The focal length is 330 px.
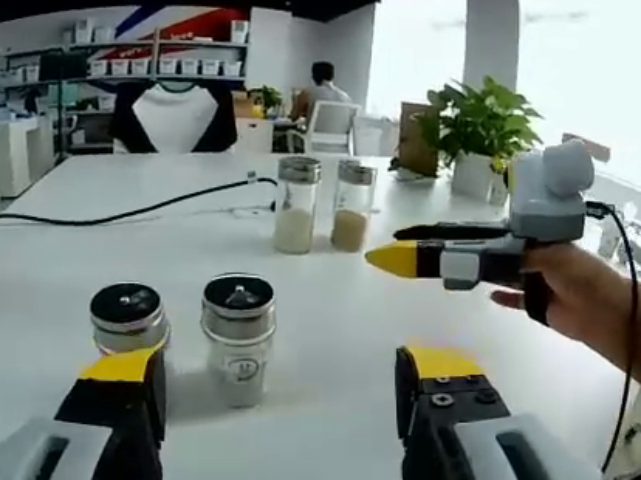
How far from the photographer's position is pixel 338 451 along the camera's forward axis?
0.606 ft

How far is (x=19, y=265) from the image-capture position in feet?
0.91

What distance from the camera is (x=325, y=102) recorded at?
249.6 centimetres

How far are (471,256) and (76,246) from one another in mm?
461

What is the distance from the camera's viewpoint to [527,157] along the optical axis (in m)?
0.20

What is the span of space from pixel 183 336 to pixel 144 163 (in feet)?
2.48

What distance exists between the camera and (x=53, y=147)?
2.95 m

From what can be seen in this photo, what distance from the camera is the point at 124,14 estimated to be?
353.1cm

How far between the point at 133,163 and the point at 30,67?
5.06m

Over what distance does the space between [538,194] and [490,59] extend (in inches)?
116.31

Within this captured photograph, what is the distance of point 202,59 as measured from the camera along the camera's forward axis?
4.31 meters

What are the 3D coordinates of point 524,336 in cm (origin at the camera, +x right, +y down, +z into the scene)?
(23.8, 11.6, 31.3)

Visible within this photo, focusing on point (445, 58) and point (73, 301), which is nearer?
point (73, 301)

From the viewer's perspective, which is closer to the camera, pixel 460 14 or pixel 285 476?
pixel 285 476

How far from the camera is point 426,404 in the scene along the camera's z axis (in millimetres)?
81

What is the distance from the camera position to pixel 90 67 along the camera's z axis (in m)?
3.56

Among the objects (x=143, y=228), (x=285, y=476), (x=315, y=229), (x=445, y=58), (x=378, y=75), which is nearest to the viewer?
(x=285, y=476)

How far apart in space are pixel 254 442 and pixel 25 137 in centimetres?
372.6

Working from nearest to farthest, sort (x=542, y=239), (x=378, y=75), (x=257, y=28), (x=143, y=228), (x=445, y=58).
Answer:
(x=542, y=239)
(x=143, y=228)
(x=445, y=58)
(x=378, y=75)
(x=257, y=28)

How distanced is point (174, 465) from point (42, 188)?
2.298 feet

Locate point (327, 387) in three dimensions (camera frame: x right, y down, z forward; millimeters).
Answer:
(8, 117, 239)

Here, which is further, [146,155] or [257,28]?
[257,28]

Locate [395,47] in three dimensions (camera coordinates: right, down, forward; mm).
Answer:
(1020, -2394, 3529)
